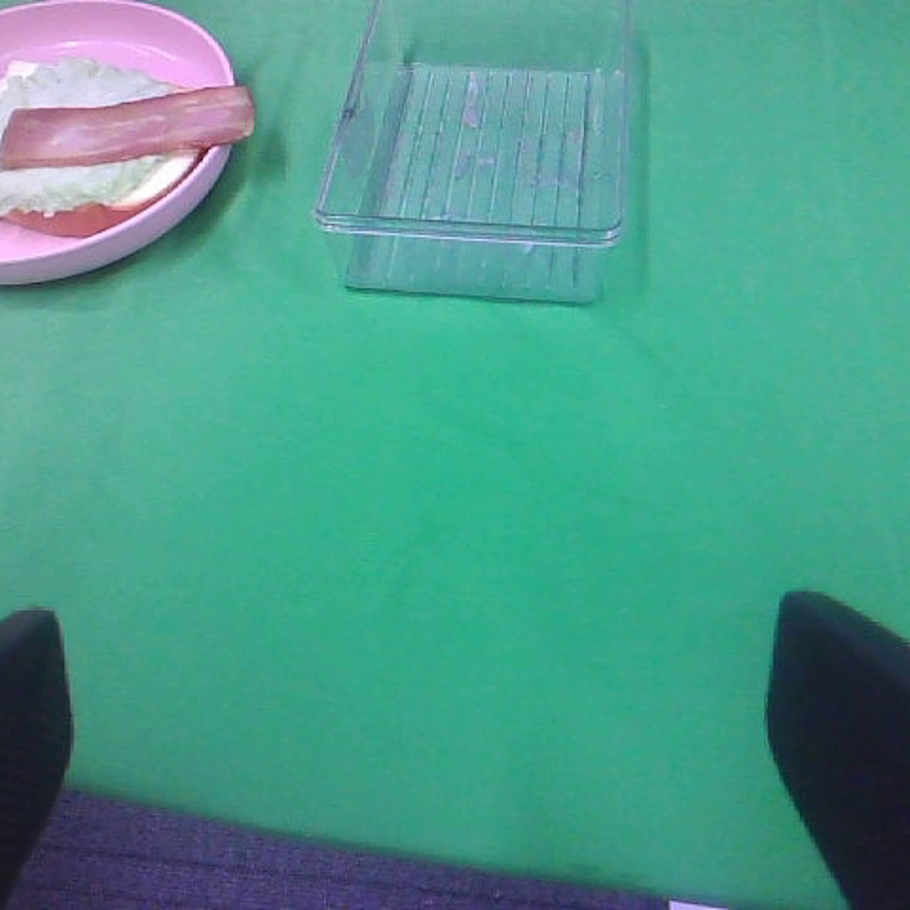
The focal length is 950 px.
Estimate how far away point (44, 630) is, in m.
0.11
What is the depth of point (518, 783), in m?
0.30
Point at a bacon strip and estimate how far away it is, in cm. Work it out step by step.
Pixel: (44, 137)
Endpoints: (0, 142), (252, 114)
Apparent size = √((252 - 0)² + (142 - 114)²) = 254 px
Real size ≈ 11.6 cm
Depth = focal length × real size / apparent size = 950 × 11.6 / 254 = 43.4 cm
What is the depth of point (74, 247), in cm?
41.9
